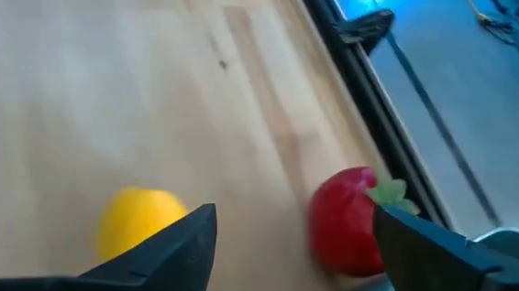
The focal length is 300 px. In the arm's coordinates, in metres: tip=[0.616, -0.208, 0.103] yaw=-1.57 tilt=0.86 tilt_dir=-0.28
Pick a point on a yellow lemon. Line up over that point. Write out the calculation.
Yellow lemon: at (138, 220)
Going straight down, the gripper lands at: (241, 257)
Gap right in the image ≈ -0.061 m
Gap up in the image ≈ 0.008 m
Image right, in the arm's axes = (cos(yaw), sin(yaw)) = (cos(-1.57), sin(-1.57)) = (0.001, -1.000)
Image up, in the arm's axes = (-sin(yaw), cos(yaw)) = (1.000, 0.001)
Move = gap right * image right + gap up * image up = -0.061 * (0.001, -1.000) + 0.008 * (1.000, 0.001) = (0.008, 0.061) m
Target = tip + move = (0.616, -0.208) + (0.008, 0.061) = (0.624, -0.147) m
Distance to move = sqrt(0.008^2 + 0.061^2) = 0.062 m
Lined up already (within 0.02 m)? 0.062 >= 0.02, so no
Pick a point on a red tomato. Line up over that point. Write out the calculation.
Red tomato: at (346, 232)
Going straight down, the gripper lands at: (241, 257)
Gap right in the image ≈ 0.053 m
Gap up in the image ≈ 0.010 m
Image right, in the arm's axes = (cos(yaw), sin(yaw)) = (cos(-1.57), sin(-1.57)) = (0.001, -1.000)
Image up, in the arm's axes = (-sin(yaw), cos(yaw)) = (1.000, 0.001)
Move = gap right * image right + gap up * image up = 0.053 * (0.001, -1.000) + 0.010 * (1.000, 0.001) = (0.010, -0.053) m
Target = tip + move = (0.616, -0.208) + (0.010, -0.053) = (0.626, -0.261) m
Distance to move = sqrt(0.010^2 + (-0.053)^2) = 0.054 m
Lined up already (within 0.02 m)? 0.054 >= 0.02, so no
